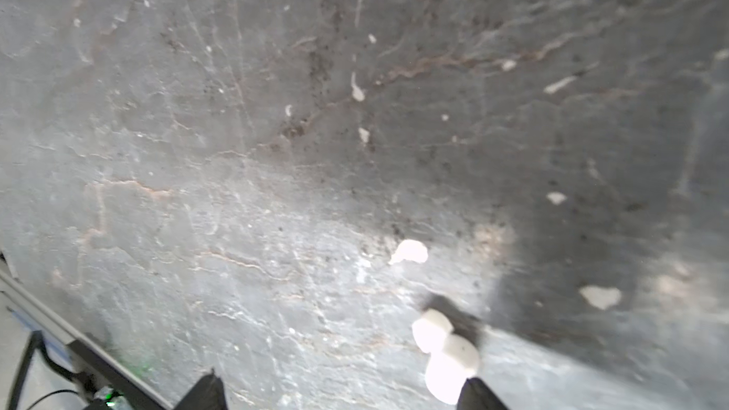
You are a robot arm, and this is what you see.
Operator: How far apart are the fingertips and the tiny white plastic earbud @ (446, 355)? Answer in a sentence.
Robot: Measured at the fingertips, my distance to the tiny white plastic earbud @ (446, 355) is 1.6 in.
